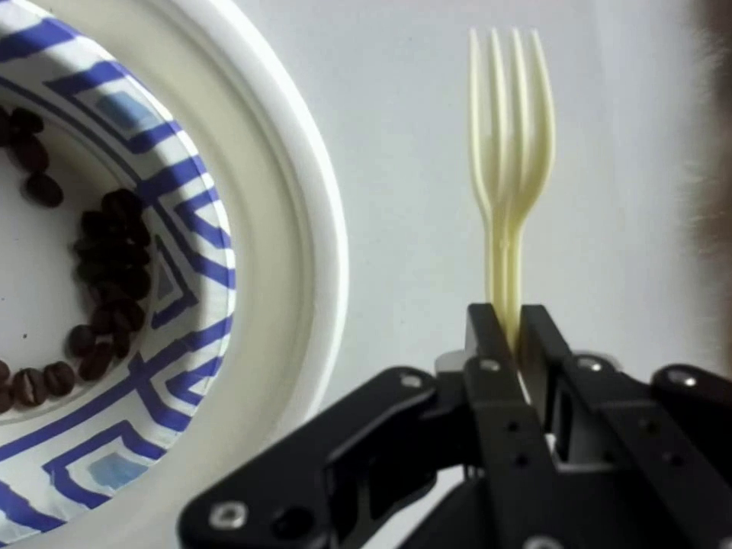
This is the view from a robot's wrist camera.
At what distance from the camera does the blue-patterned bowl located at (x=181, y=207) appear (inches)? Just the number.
6.1
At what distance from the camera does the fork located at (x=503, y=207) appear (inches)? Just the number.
6.7
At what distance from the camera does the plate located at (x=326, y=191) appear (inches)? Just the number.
7.2
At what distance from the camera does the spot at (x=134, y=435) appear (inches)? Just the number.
6.5
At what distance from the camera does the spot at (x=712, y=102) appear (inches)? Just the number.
9.3
